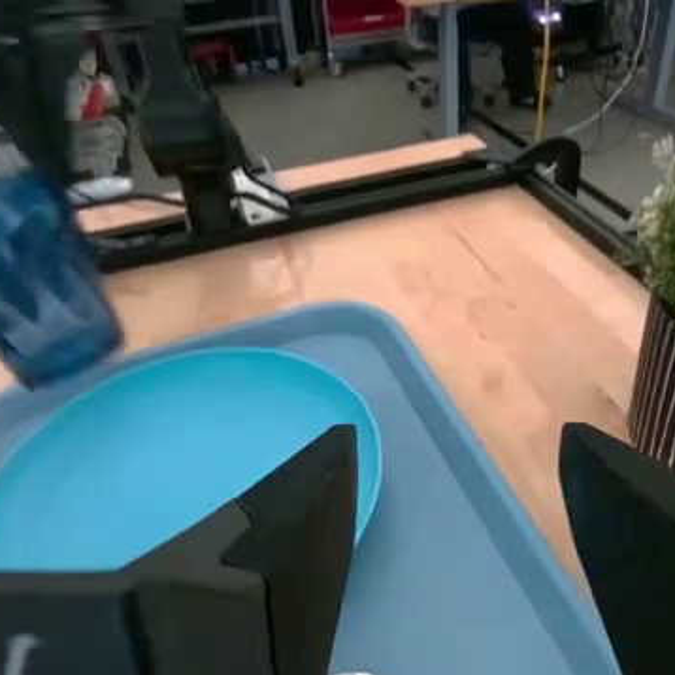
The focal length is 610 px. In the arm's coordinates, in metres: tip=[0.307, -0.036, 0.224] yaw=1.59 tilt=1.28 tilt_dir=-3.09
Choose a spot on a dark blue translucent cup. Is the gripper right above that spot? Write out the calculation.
Dark blue translucent cup: at (10, 274)
Going straight down, the gripper lands: below the image
Error right in the image ≈ -0.241 m
Error up in the image ≈ 0.221 m
Image right, in the arm's axes = (cos(yaw), sin(yaw)) = (cos(1.59), sin(1.59)) = (-0.019, 1.000)
Image up, in the arm's axes = (-sin(yaw), cos(yaw)) = (-1.000, -0.019)
Move = error right * image right + error up * image up = -0.241 * (-0.019, 1.000) + 0.221 * (-1.000, -0.019) = (-0.216, -0.245) m
Goal = tip + move = (0.307, -0.036) + (-0.216, -0.245) = (0.091, -0.281) m
Distance to move = sqrt((-0.216)^2 + (-0.245)^2) = 0.327 m
Lined up (within 0.02 m)? 0.327 >= 0.02, so no
